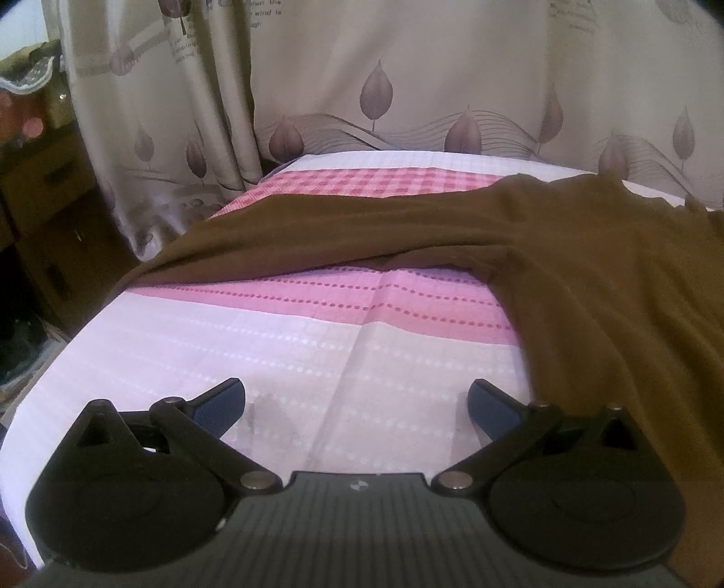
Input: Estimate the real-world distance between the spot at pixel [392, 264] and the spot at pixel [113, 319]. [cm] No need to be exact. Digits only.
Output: 23
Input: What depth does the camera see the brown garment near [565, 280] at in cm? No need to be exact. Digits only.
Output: 18
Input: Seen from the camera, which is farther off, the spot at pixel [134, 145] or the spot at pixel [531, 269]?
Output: spot at pixel [134, 145]
